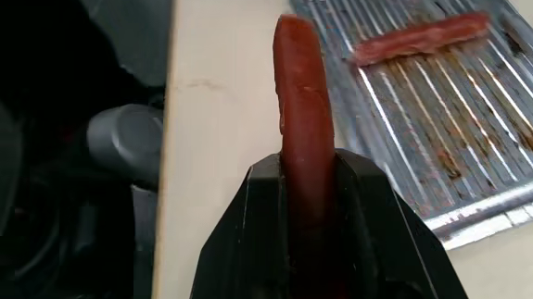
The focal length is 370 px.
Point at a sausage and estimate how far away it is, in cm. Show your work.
Pixel: (423, 39)
Edges: (352, 56), (488, 23)
Span in the image = √((488 - 352)² + (56 - 23)²) = 140 px
Actual span ≈ 9.1 cm
Distance from the camera = focal length · actual span / span in the image = 370 · 9.1 / 140 = 24.1 cm
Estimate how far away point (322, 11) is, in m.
0.29
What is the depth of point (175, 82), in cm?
30.6
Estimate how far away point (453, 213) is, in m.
0.21
